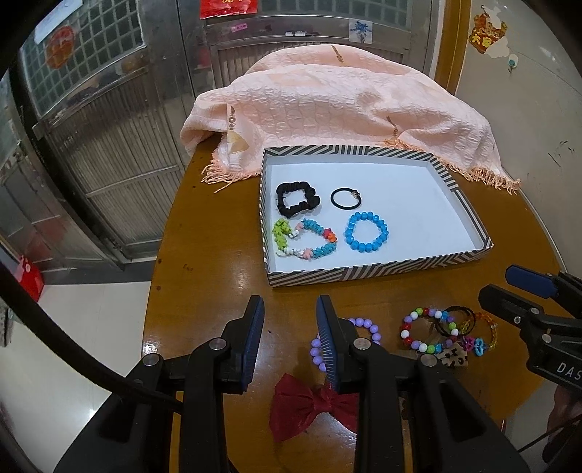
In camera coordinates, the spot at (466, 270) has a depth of 25 cm.
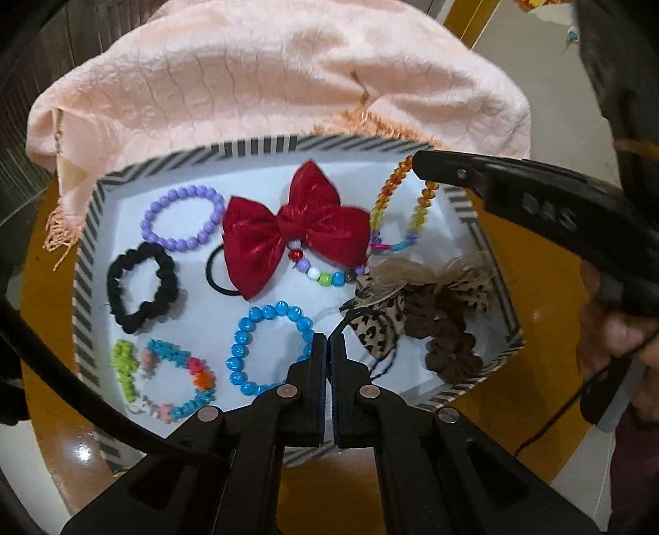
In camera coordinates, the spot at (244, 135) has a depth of 22 cm.
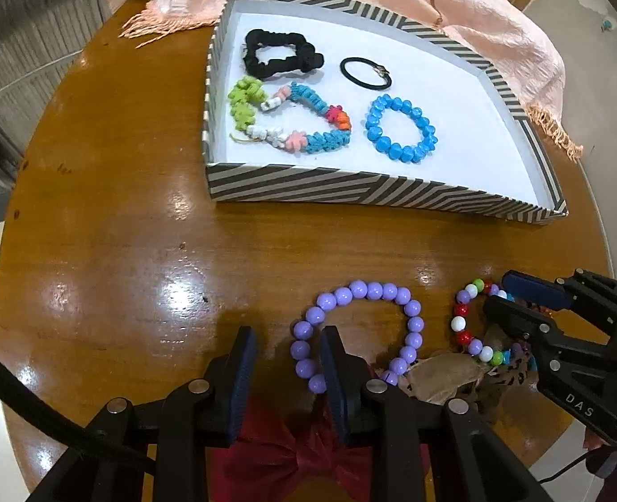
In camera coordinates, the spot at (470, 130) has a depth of 21 cm.
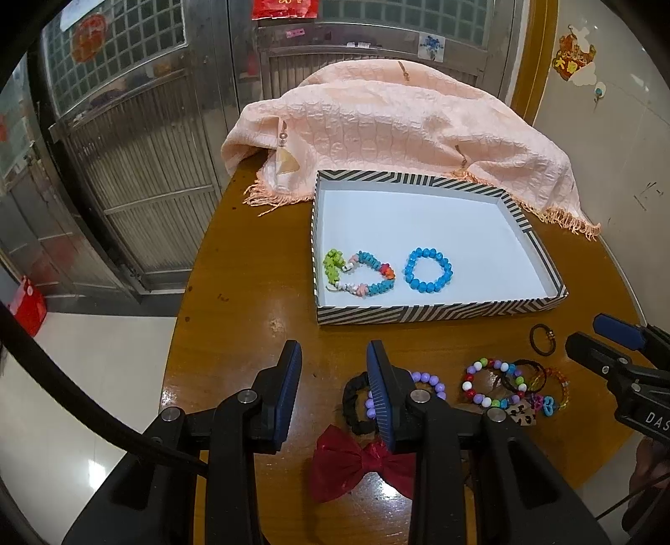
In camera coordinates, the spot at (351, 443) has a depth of 17 cm.
